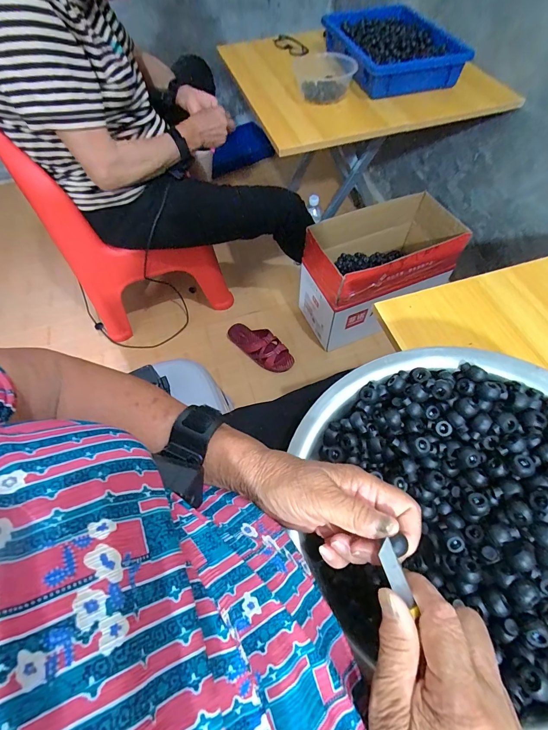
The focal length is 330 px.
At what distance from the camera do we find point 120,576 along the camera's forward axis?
0.14m

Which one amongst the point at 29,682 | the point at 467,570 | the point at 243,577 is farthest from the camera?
the point at 467,570

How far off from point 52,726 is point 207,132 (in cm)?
93.6

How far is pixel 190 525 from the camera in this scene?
0.691 feet

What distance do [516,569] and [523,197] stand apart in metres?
0.93

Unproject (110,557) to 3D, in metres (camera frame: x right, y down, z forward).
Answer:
(-0.073, 0.085, 0.146)

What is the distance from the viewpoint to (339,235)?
0.93 metres

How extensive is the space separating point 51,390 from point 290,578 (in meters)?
0.23

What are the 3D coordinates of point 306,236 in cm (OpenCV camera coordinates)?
(8.7, -34.3, 88.1)

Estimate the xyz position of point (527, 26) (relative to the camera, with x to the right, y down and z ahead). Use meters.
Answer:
(0.582, -0.777, 0.756)

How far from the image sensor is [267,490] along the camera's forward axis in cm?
25.2

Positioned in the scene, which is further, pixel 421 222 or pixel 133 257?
pixel 421 222

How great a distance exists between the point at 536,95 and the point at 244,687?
3.749 feet

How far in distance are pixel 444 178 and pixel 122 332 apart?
1.16m

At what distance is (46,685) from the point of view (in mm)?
115

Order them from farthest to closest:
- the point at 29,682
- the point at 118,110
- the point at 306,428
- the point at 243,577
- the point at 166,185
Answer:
the point at 166,185, the point at 118,110, the point at 306,428, the point at 243,577, the point at 29,682

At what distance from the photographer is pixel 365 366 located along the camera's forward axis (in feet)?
1.12

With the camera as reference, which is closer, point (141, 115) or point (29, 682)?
point (29, 682)

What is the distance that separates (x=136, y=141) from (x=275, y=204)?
12.89 inches

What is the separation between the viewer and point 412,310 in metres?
0.46

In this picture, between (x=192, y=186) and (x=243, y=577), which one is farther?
(x=192, y=186)

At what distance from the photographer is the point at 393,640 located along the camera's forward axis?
0.20 meters

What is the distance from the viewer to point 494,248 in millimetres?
945
